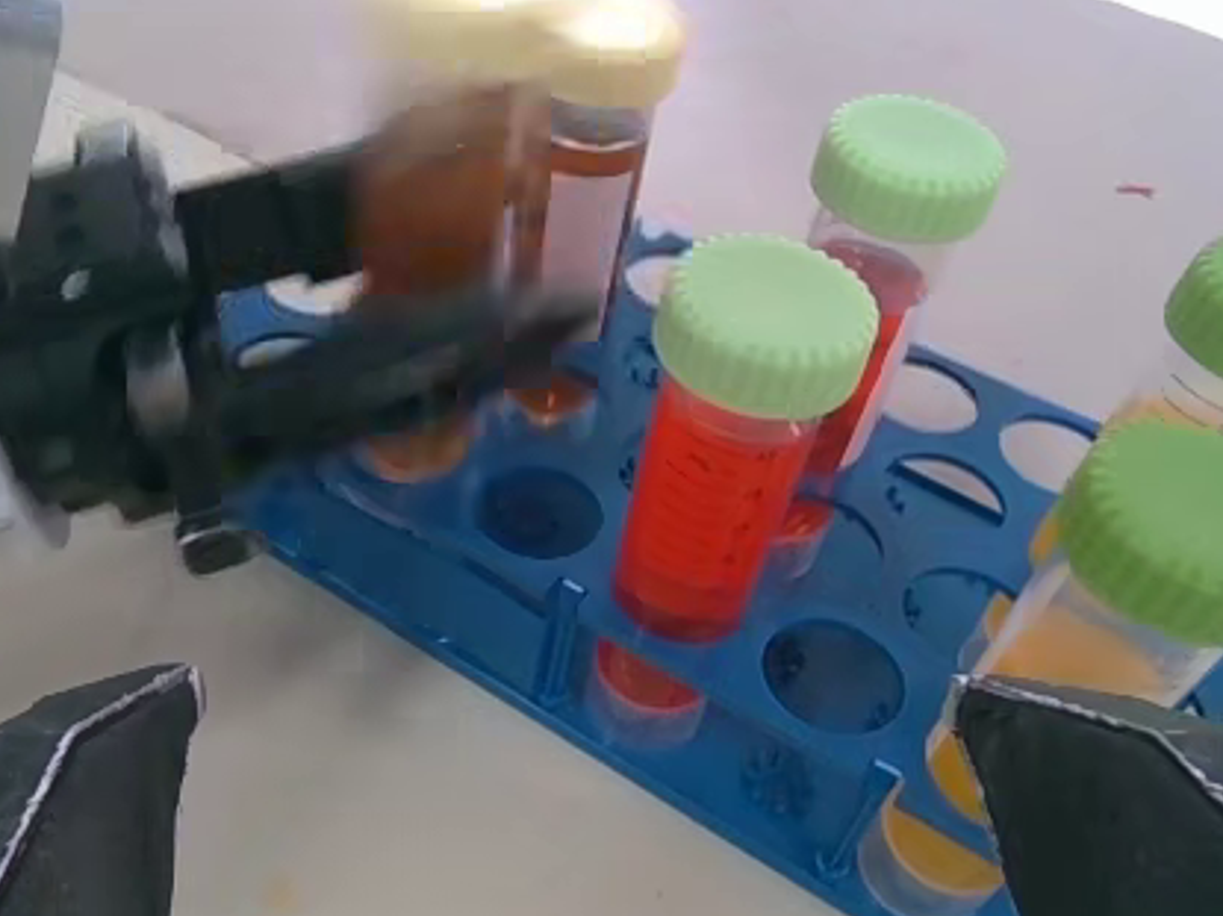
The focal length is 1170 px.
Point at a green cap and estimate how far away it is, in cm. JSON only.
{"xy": [770, 325], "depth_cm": 18.2}
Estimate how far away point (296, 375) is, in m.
0.21
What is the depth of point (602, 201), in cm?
26.2
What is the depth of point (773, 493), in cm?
20.7
